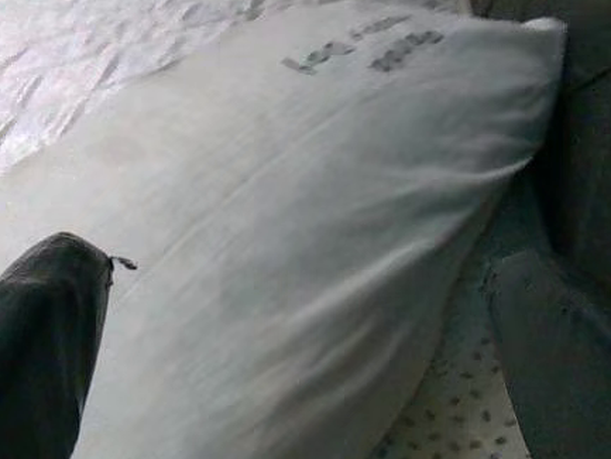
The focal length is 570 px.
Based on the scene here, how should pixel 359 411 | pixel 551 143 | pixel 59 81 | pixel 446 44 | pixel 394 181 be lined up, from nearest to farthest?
pixel 359 411
pixel 394 181
pixel 446 44
pixel 551 143
pixel 59 81

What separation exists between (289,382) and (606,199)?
29.6cm

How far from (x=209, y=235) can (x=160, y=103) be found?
14.5cm

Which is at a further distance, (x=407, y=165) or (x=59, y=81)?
(x=59, y=81)

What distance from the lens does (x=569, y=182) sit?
0.502 meters

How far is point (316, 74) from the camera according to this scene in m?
0.423

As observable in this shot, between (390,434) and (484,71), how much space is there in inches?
11.37

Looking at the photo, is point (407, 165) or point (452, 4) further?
point (452, 4)

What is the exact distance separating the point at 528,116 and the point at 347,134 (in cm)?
19.4

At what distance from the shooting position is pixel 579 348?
0.254 ft

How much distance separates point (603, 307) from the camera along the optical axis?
3.06 inches

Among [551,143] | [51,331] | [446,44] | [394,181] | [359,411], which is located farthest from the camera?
[551,143]

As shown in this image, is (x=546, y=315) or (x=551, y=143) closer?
(x=546, y=315)

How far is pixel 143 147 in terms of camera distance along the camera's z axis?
361 mm

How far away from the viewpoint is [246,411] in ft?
0.847

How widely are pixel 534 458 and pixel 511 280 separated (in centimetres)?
2.7

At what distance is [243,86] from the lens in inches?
16.22

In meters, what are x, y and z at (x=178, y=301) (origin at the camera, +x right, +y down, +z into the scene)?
(-0.064, 0.037, 0.283)

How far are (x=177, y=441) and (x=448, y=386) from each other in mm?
241

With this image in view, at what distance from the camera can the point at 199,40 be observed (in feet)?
2.752

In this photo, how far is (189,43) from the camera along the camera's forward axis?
2.725 feet

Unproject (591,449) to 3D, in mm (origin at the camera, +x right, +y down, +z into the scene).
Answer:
(36, 28, 75)

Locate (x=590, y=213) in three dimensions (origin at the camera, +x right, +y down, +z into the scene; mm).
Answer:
(218, -12, 460)
